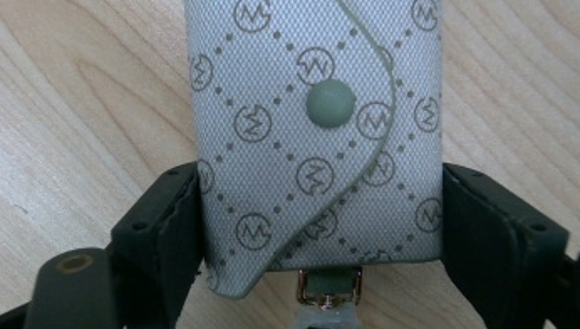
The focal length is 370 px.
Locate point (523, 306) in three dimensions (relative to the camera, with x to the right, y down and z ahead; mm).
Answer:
(43, 26, 66)

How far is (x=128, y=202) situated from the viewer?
10.7 cm

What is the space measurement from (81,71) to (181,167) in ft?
0.146

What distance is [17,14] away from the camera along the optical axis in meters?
0.102

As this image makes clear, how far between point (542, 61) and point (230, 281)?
106 mm

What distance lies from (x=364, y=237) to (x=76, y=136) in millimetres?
86

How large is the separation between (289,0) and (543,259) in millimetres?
65

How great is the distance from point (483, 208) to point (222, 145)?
0.054 metres

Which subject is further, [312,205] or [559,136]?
[559,136]

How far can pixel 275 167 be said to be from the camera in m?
0.073

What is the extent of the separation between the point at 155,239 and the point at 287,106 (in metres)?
0.034

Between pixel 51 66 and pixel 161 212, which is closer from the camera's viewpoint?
pixel 161 212

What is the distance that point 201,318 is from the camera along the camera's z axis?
111mm

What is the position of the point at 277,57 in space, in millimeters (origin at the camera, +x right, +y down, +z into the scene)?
(-2, -20, 70)

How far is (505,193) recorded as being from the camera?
7.5 centimetres

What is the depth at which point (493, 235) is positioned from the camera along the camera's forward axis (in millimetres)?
69

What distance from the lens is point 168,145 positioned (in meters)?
0.106

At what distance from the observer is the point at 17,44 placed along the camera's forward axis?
0.337ft

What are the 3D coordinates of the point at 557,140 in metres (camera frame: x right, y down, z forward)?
(0.080, -0.007, 0.108)

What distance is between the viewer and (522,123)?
10.8cm

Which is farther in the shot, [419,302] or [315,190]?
[419,302]
